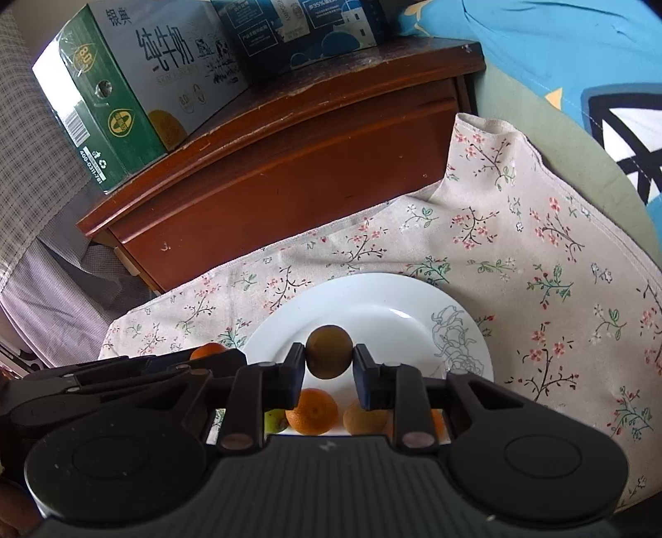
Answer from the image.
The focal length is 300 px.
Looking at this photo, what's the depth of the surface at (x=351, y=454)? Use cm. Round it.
5
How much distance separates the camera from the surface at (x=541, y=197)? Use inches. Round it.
7
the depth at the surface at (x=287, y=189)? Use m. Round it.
0.32
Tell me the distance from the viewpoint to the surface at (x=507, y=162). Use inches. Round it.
9
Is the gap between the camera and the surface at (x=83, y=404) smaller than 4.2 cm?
No
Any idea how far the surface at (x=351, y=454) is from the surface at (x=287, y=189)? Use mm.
296
